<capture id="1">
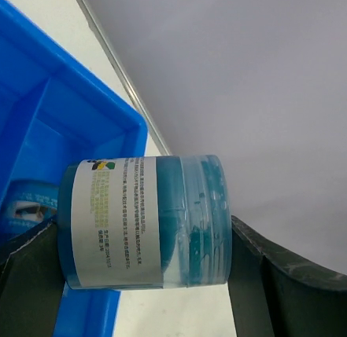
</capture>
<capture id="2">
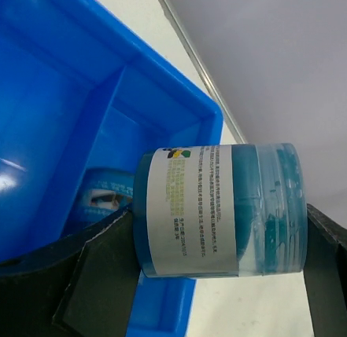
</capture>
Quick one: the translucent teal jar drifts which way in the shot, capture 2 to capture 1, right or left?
left

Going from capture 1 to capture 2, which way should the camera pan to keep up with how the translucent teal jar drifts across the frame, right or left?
right

